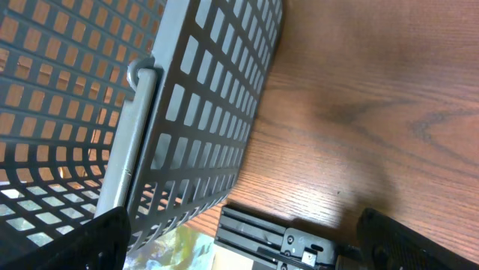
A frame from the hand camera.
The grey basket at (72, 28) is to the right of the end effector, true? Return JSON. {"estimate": false}
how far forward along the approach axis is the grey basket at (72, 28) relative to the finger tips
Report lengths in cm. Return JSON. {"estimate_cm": 22.8}
